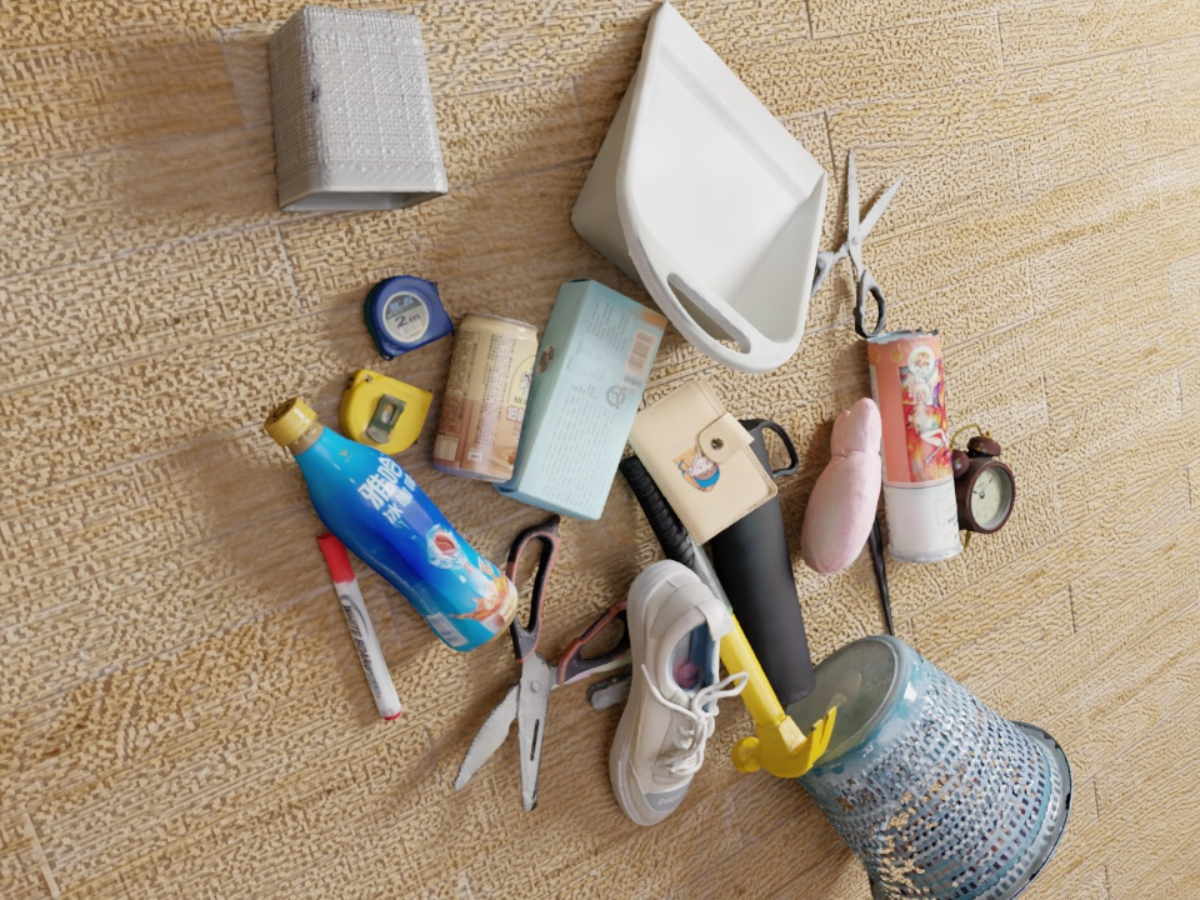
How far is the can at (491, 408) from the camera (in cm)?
82.9
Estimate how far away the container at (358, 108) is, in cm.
74.1
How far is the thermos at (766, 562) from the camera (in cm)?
98.7
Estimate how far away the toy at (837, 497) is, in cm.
101.7
